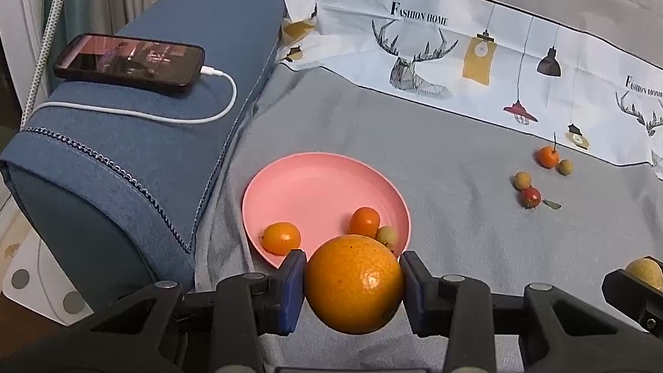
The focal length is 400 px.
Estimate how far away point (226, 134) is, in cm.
47.1
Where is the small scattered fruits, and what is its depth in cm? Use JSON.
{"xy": [530, 195], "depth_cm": 57.4}
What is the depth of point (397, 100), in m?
0.719
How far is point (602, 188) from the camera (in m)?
0.646
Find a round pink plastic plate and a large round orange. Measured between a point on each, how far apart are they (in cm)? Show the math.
Round pink plastic plate: pixel (311, 181), depth ≈ 52.0 cm
Large round orange: pixel (353, 284), depth ≈ 12.4 cm
Gap across the image ≈ 5.8 cm
Depth gap = 52.0 − 12.4 = 39.6 cm
Distance = √(gap across the image² + depth gap²) = √(5.8² + 39.6²) = 40.0 cm
